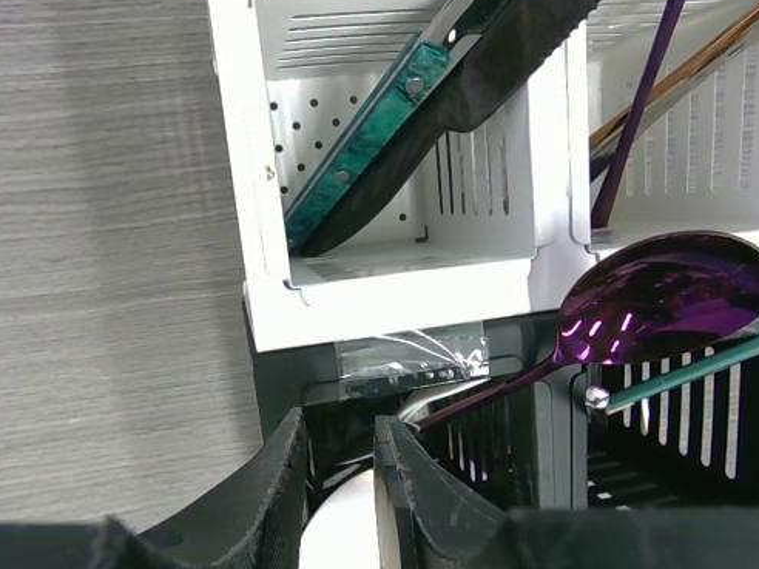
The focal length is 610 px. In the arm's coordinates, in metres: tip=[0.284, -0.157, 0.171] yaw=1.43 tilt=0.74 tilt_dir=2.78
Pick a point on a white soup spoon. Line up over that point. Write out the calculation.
White soup spoon: pixel (341, 548)
Spot straight below the gripper: (326, 399)
Gap right in the image ≈ 0.005 m
Gap up in the image ≈ -0.048 m
Image right, in the arm's axes = (cos(yaw), sin(yaw)) = (cos(1.43), sin(1.43)) = (0.140, 0.990)
Image up, in the arm's axes = (-sin(yaw), cos(yaw)) = (-0.990, 0.140)
Move = gap right * image right + gap up * image up = 0.005 * (0.140, 0.990) + (-0.048) * (-0.990, 0.140) = (0.048, -0.002) m
Goal = tip + move = (0.284, -0.157) + (0.048, -0.002) = (0.332, -0.159) m
Length of the move = sqrt(0.048^2 + (-0.002)^2) = 0.048 m
Lined up to begin with (within 0.02 m)? 0.048 >= 0.02, so no
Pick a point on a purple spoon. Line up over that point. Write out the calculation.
Purple spoon: pixel (665, 293)
Spot straight below the gripper: (326, 399)
Gap right in the image ≈ 0.078 m
Gap up in the image ≈ 0.032 m
Image right, in the arm's axes = (cos(yaw), sin(yaw)) = (cos(1.43), sin(1.43)) = (0.140, 0.990)
Image up, in the arm's axes = (-sin(yaw), cos(yaw)) = (-0.990, 0.140)
Move = gap right * image right + gap up * image up = 0.078 * (0.140, 0.990) + 0.032 * (-0.990, 0.140) = (-0.021, 0.082) m
Goal = tip + move = (0.284, -0.157) + (-0.021, 0.082) = (0.263, -0.075) m
Length of the move = sqrt((-0.021)^2 + 0.082^2) = 0.085 m
Lined up to begin with (within 0.02 m)? 0.085 >= 0.02, so no
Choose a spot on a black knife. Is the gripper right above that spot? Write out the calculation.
Black knife: pixel (443, 119)
Spot straight below the gripper: (326, 399)
Gap right in the image ≈ 0.041 m
Gap up in the image ≈ 0.084 m
Image right, in the arm's axes = (cos(yaw), sin(yaw)) = (cos(1.43), sin(1.43)) = (0.140, 0.990)
Image up, in the arm's axes = (-sin(yaw), cos(yaw)) = (-0.990, 0.140)
Move = gap right * image right + gap up * image up = 0.041 * (0.140, 0.990) + 0.084 * (-0.990, 0.140) = (-0.077, 0.052) m
Goal = tip + move = (0.284, -0.157) + (-0.077, 0.052) = (0.207, -0.105) m
Length of the move = sqrt((-0.077)^2 + 0.052^2) = 0.093 m
Lined up (within 0.02 m)? 0.093 >= 0.02, so no
